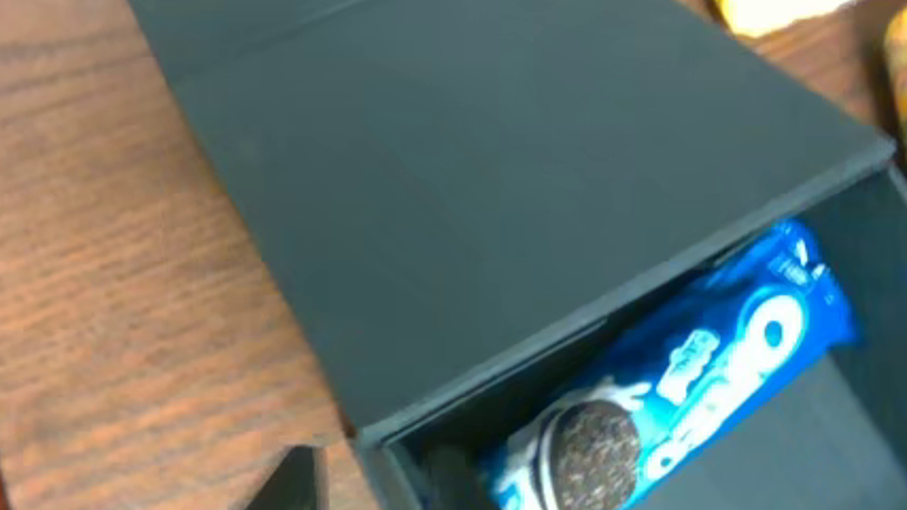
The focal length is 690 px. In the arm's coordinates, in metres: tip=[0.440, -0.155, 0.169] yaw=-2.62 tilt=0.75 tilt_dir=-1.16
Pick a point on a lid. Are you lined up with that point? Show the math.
Lid: pixel (498, 139)
Going straight down, the gripper lands at: (315, 453)
Error right in the image: about 0.061 m
Error up in the image: about 0.109 m
Image right, in the arm's axes = (cos(yaw), sin(yaw)) = (cos(-2.62), sin(-2.62)) = (-0.867, -0.498)
Image up, in the arm's axes = (-sin(yaw), cos(yaw)) = (0.498, -0.867)
Move = error right * image right + error up * image up = 0.061 * (-0.867, -0.498) + 0.109 * (0.498, -0.867) = (0.001, -0.125) m
New position = tip + move = (0.440, -0.155) + (0.001, -0.125) = (0.441, -0.280) m
Length of the move = sqrt(0.001^2 + (-0.125)^2) = 0.125 m
Lined up (within 0.02 m)? 0.125 >= 0.02, so no
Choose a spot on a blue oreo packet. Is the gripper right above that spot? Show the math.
Blue oreo packet: pixel (687, 372)
Going straight down, the gripper lands at: (315, 453)
Error right in the image: about 0.130 m
Error up in the image: about 0.029 m
Image right, in the arm's axes = (cos(yaw), sin(yaw)) = (cos(-2.62), sin(-2.62)) = (-0.867, -0.498)
Image up, in the arm's axes = (-sin(yaw), cos(yaw)) = (0.498, -0.867)
Move = error right * image right + error up * image up = 0.130 * (-0.867, -0.498) + 0.029 * (0.498, -0.867) = (-0.098, -0.090) m
New position = tip + move = (0.440, -0.155) + (-0.098, -0.090) = (0.342, -0.245) m
Length of the move = sqrt((-0.098)^2 + (-0.090)^2) = 0.133 m
Lined up (within 0.02 m)? 0.133 >= 0.02, so no
